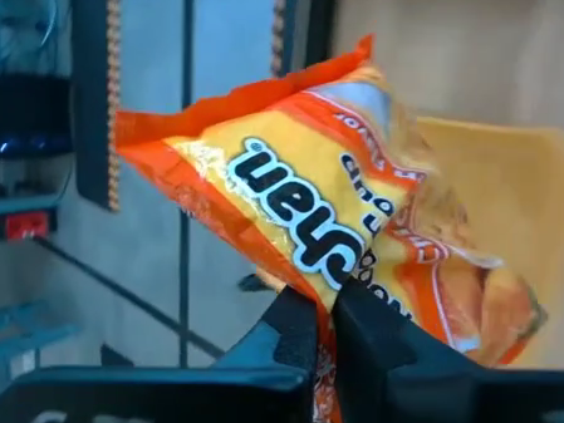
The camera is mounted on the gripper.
Query: How much larger is the depth of pixel (x=74, y=360) than that of pixel (x=126, y=13)? Give it in millimetres. Roughly is fine. Leave out the unit.
Result: 945
Query: How much larger is the depth of pixel (x=55, y=200) than that of pixel (x=373, y=148)? Give it in millimetres. Roughly is fine. Leave out the unit.
Result: 2469
Query: Which is farther from the spot the photo was taken from, pixel (x=538, y=16) or pixel (x=279, y=141)?
Result: pixel (x=538, y=16)
Query: Depth estimate for pixel (x=550, y=97), please. Give it in millimetres. Roughly is fine. Leave out the unit.
Result: 252
Query: Q: distance between pixel (x=55, y=200) and pixel (x=550, y=97)? Give it in millimetres. Roughly is fine. Leave out the unit.
Result: 2840
